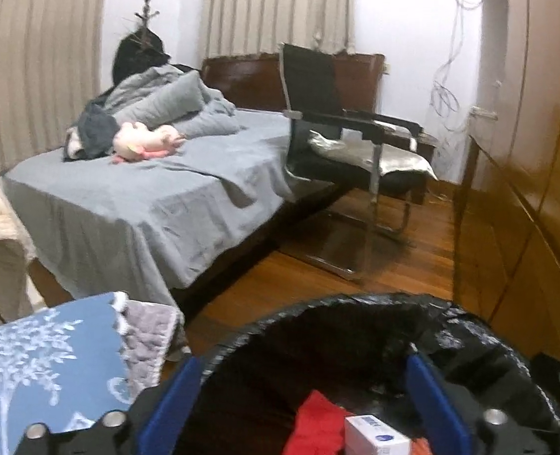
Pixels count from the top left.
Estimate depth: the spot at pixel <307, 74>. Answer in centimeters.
~120.9 cm
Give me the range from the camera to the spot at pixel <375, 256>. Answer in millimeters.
~1372 mm
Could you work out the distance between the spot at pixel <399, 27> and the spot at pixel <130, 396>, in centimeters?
~260.1 cm
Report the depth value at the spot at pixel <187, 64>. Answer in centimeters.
~283.3 cm
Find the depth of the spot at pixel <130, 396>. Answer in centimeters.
~23.1 cm
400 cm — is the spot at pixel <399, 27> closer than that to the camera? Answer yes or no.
yes
